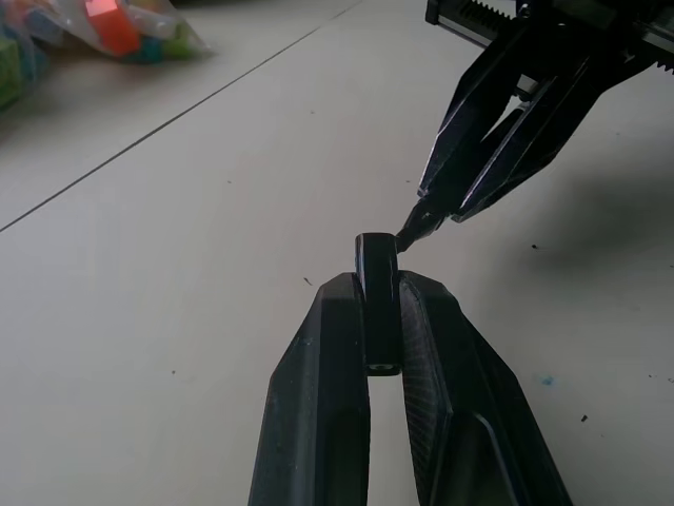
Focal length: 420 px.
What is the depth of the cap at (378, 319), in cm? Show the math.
Real size ≈ 3.3 cm
Edge pixels: (374, 233), (382, 375)
Size in pixels = sqrt((382 - 374)^2 + (375 - 233)^2) = 142 px
Depth = focal length * real size / size in pixels = 420 * 3.3 / 142 = 9.8 cm
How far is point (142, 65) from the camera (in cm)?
26.8
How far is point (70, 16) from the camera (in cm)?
23.4
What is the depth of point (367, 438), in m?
0.060
